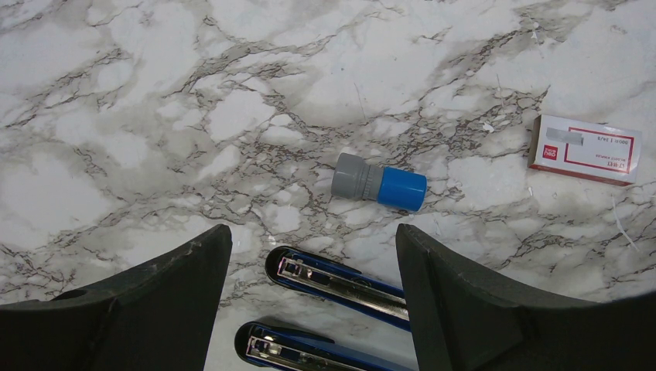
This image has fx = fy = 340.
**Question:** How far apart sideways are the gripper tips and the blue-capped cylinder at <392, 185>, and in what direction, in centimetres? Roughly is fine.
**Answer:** 5 centimetres to the right

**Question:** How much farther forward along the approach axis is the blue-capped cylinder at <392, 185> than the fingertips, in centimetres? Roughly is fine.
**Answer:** 7 centimetres

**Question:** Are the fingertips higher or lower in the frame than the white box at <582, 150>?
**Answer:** Lower

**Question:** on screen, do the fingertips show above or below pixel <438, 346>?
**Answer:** Above

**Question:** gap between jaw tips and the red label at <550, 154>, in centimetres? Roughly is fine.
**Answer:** 19 centimetres

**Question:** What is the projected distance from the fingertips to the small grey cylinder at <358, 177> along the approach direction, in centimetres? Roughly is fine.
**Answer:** 8 centimetres

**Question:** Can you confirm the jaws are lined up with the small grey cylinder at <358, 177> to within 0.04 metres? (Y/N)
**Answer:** N

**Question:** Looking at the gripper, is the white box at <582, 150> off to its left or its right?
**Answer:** Right

